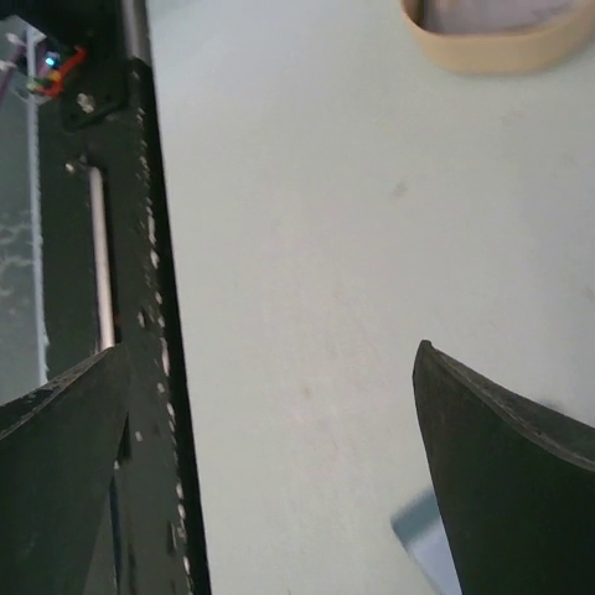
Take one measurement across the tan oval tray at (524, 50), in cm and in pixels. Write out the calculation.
Real size: about 9.0 cm
Edges: (415, 37), (593, 37)
Size in pixels = 593 - 415 = 178 px
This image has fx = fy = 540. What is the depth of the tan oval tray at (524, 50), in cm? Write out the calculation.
Depth = focal length * real size / size in pixels = 540 * 9.0 / 178 = 27.3 cm
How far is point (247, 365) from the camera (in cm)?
34.9
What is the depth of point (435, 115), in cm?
31.5
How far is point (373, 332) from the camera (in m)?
0.31
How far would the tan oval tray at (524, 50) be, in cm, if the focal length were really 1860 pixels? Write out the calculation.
Depth = focal length * real size / size in pixels = 1860 * 9.0 / 178 = 94.0 cm
